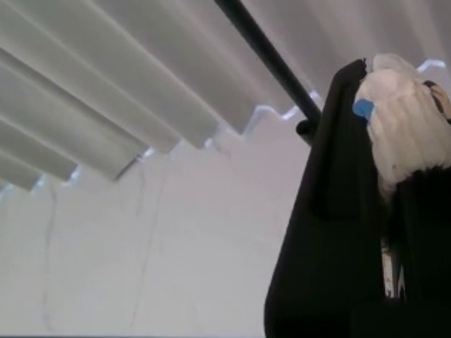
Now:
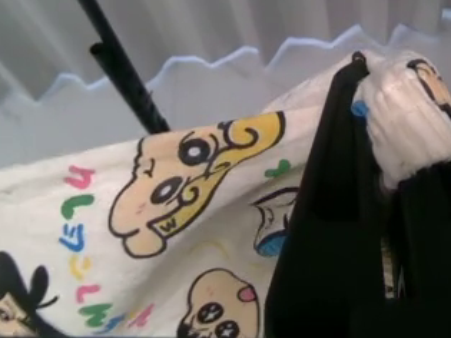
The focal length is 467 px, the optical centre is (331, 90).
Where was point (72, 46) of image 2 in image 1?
[264, 82]
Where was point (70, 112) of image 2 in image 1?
[270, 143]
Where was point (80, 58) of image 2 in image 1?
[272, 91]
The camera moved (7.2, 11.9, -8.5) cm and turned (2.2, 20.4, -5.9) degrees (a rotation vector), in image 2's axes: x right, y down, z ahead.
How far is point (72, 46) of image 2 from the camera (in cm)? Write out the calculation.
Same point in image 1: (264, 82)
Lens distortion: small
With the camera's turn undone = (264, 82) rotated by (-2.2, -20.4, 5.9) degrees = (78, 83)
Disparity in y = 83 - 46 = 37 px
Pixels from centre = 83 - 90 = -7 px
Depth = (focal length * move down - pixels from centre * move ahead) / disparity = (467 * 11.9 - (-7) * (-8.5)) / 37 = (5557.3 - 59.5) / 37 = 5497.8 / 37 = 148.6 cm
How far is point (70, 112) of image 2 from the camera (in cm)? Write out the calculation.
Same point in image 1: (270, 143)
Lens distortion: small
With the camera's turn undone = (270, 143) rotated by (-2.2, -20.4, 5.9) degrees = (77, 152)
Disparity in y = 152 - 112 = 40 px
Pixels from centre = 152 - 90 = 62 px
Depth = (focal length * move down - pixels from centre * move ahead) / disparity = (467 * 11.9 - 62 * (-8.5)) / 40 = (5557.3 - (-527)) / 40 = 6084.3 / 40 = 152.1 cm
